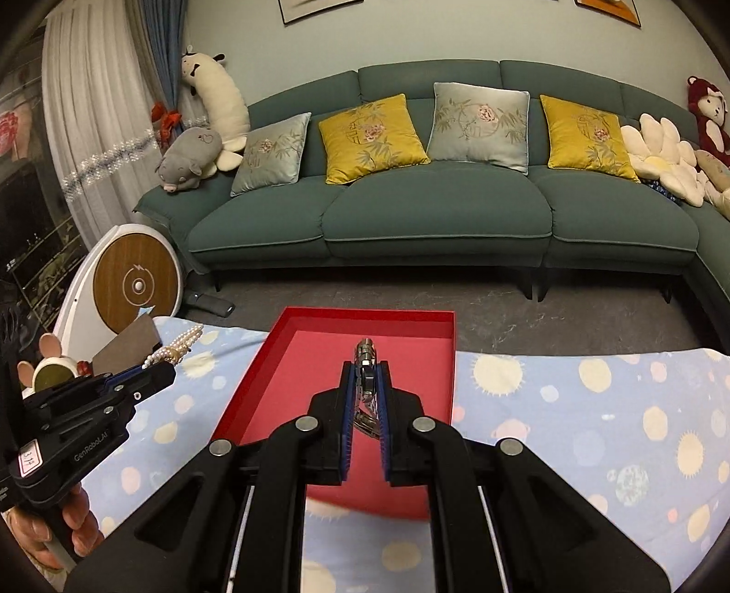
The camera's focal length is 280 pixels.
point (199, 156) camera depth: 103.7 centimeters
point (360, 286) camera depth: 113.4 centimeters
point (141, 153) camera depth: 105.7 centimeters
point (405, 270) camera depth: 115.7 centimeters
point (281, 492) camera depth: 4.7 centimeters
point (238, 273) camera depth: 143.5 centimeters
